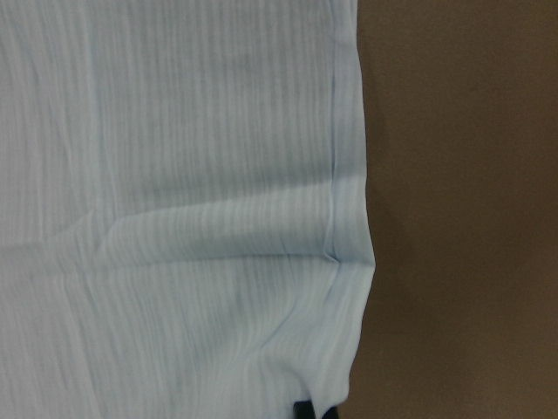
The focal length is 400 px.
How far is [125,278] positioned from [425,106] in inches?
6.61

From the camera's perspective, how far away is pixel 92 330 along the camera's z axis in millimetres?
212

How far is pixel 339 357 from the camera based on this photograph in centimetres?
16.9

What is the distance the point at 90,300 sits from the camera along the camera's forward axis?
0.211 metres

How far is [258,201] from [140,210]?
0.198 ft

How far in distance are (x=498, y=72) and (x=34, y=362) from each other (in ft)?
0.900

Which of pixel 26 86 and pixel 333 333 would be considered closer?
pixel 333 333

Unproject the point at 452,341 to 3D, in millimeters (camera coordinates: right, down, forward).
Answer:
(80, 62, 186)

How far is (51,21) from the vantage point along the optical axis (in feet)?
0.660

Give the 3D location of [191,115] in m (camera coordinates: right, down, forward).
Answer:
(-0.043, -0.045, 0.196)

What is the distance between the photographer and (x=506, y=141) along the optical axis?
178 millimetres

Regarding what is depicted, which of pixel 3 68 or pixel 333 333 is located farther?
pixel 3 68

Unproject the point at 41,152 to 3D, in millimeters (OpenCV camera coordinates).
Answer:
(-123, -29, 208)

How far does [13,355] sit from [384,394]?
199 millimetres

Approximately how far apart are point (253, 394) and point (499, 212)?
13.5 centimetres

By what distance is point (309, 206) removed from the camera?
0.190 meters

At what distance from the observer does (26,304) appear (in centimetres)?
21.7

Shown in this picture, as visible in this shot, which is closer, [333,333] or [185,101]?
[333,333]

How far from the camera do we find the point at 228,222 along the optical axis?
19.7 centimetres

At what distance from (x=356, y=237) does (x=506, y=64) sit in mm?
100

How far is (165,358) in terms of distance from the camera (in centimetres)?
20.8
